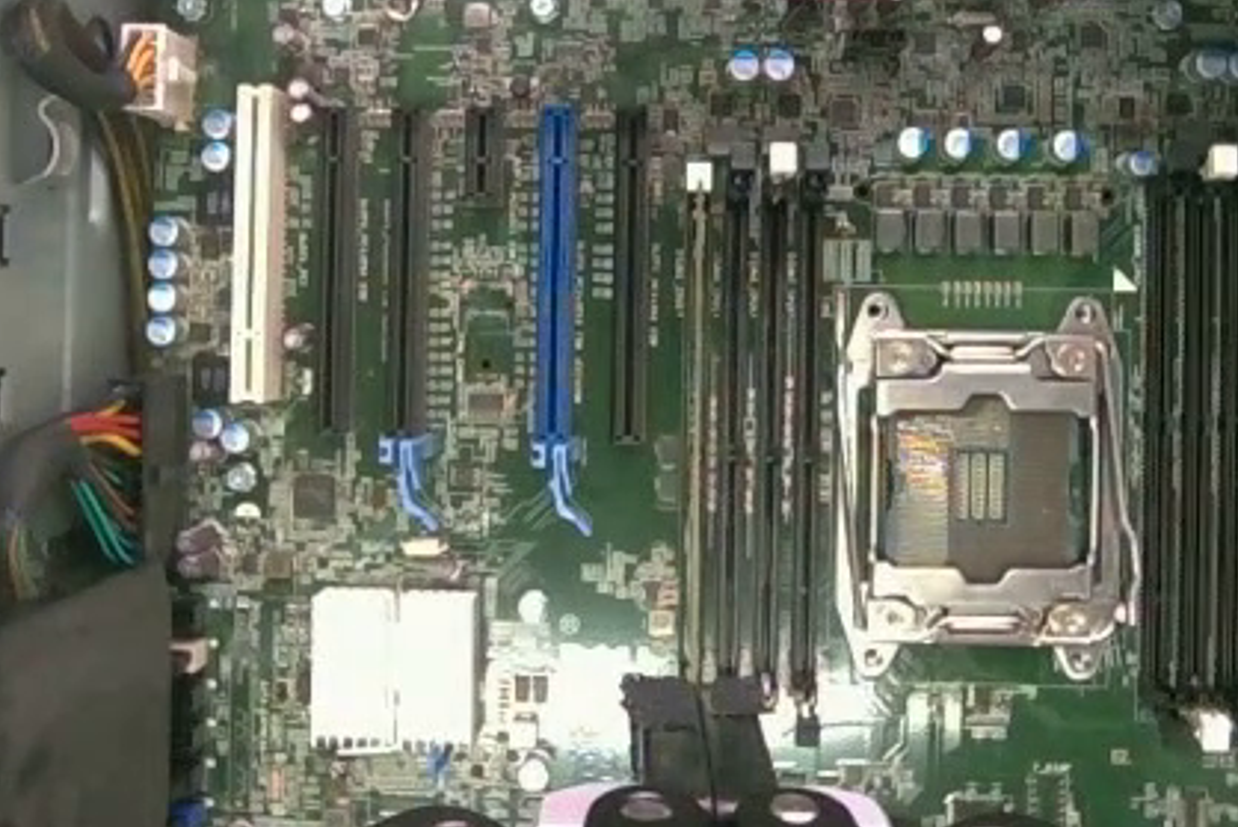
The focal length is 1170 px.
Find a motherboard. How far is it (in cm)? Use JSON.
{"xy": [688, 321], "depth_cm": 32.0}
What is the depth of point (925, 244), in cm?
31.3
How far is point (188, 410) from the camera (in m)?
0.321
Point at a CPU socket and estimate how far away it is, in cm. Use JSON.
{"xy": [984, 535], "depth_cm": 31.3}
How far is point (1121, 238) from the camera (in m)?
0.316
